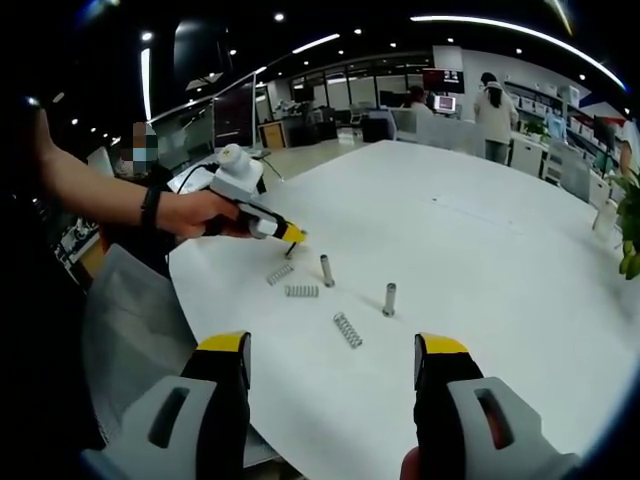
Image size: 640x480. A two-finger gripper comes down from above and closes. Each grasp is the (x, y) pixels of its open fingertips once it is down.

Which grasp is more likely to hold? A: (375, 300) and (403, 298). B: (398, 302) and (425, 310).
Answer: A

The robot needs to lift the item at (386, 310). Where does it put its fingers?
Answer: [[371, 301], [408, 299]]

